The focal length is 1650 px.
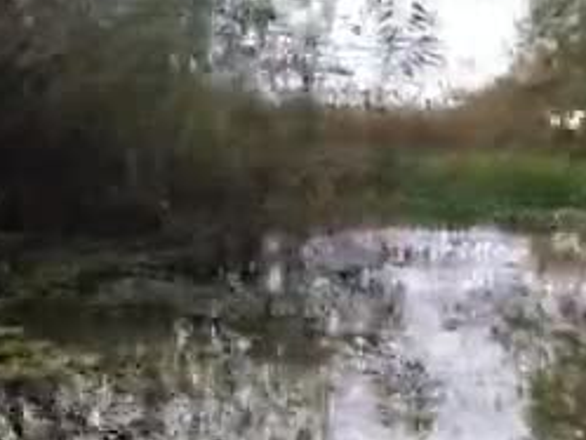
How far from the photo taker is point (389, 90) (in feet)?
47.0

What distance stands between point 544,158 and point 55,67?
9.64m

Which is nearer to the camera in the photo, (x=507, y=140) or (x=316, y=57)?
(x=316, y=57)

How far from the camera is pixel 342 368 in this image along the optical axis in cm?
876

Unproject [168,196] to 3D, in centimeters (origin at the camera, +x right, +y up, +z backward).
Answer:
(-106, 20, -1394)

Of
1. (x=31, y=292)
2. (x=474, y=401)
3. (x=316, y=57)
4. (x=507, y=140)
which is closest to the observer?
(x=474, y=401)

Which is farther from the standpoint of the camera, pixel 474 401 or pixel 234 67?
pixel 234 67

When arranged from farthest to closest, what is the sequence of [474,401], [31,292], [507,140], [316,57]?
[507,140] → [316,57] → [31,292] → [474,401]

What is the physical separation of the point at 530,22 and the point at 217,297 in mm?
8412

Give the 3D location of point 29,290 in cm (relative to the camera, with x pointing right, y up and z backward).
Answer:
(-184, -49, -1149)

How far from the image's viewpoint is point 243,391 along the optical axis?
319 inches

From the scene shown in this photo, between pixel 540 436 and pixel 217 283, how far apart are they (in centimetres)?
570

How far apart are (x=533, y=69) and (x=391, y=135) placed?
5.75 metres

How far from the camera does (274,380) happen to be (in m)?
8.43

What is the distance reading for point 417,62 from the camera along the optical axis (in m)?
13.8

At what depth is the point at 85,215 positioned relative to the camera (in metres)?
13.7

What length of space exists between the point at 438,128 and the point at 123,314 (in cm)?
686

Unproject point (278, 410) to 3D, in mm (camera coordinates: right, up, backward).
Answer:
(-65, -879, -7598)

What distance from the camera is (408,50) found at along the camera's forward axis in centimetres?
1371

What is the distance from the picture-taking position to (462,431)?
712 centimetres

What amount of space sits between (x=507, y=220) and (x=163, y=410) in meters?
11.2

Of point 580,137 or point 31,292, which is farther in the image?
point 580,137

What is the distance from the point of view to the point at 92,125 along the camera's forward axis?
12.9m
